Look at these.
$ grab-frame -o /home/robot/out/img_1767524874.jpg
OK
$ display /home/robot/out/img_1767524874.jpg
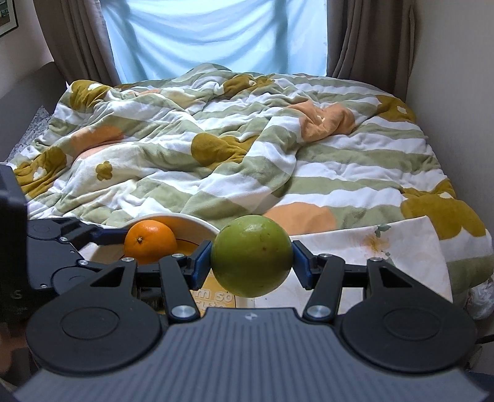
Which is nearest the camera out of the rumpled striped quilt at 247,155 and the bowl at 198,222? The bowl.
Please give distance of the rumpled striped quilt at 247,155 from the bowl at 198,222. Approx. 33.9 cm.
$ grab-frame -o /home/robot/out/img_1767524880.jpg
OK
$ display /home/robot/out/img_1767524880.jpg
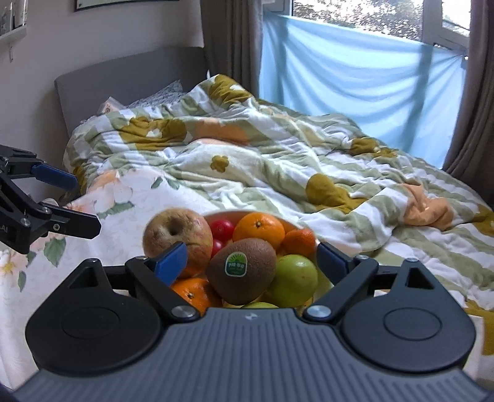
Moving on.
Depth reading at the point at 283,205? Approx. 64.4 cm.
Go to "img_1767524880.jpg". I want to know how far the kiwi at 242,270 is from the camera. Approx. 17.5 cm.
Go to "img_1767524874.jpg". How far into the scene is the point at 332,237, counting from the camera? Approx. 25.7 cm.
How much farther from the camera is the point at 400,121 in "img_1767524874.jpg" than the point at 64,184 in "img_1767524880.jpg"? 49.1 cm.
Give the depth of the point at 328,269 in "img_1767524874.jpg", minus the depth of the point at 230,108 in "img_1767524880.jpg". -88.5 cm.
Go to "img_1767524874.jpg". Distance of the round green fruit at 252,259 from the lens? Approx. 11.0 cm.
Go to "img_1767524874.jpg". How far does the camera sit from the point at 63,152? Approx. 69.0 cm.
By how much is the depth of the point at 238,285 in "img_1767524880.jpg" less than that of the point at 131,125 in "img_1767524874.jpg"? 56.6 cm.
